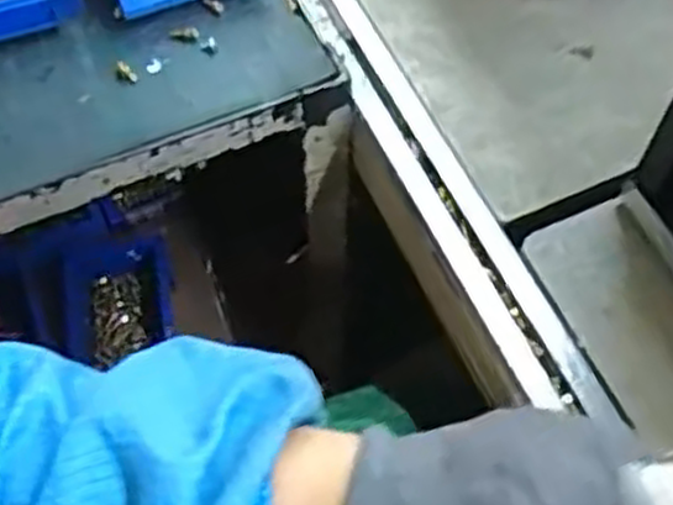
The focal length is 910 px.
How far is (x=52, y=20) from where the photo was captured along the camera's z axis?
59.8 centimetres

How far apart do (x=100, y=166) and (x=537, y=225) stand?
0.276 meters

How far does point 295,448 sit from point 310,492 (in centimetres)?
1.9

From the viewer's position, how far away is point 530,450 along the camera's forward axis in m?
0.347

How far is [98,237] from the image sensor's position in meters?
0.941

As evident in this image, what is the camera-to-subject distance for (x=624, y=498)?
335mm

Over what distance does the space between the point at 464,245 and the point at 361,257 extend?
414 millimetres

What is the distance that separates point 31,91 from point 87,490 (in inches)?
12.97

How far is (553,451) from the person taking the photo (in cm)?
34.7

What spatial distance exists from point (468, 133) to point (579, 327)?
14.8 cm

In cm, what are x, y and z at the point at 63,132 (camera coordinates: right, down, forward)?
(-17.7, -7.8, 57.9)

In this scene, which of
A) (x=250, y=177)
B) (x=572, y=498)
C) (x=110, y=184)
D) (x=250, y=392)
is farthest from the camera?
(x=250, y=177)

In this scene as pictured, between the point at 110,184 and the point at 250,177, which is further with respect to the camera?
the point at 250,177

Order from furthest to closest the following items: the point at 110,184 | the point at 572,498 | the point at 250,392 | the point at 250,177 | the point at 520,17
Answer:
1. the point at 250,177
2. the point at 520,17
3. the point at 110,184
4. the point at 250,392
5. the point at 572,498

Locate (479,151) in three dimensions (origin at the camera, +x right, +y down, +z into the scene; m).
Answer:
(0.094, -0.067, 0.598)

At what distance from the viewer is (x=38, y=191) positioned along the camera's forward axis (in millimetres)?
557

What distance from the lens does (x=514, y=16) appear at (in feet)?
2.119

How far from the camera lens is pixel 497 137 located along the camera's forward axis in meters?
0.603

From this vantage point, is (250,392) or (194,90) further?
(194,90)

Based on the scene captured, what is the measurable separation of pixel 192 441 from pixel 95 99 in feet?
1.002

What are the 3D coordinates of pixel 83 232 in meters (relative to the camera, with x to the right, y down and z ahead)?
(-0.262, -0.021, 0.937)

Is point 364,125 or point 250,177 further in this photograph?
point 250,177

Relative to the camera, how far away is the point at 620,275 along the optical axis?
56.0 centimetres
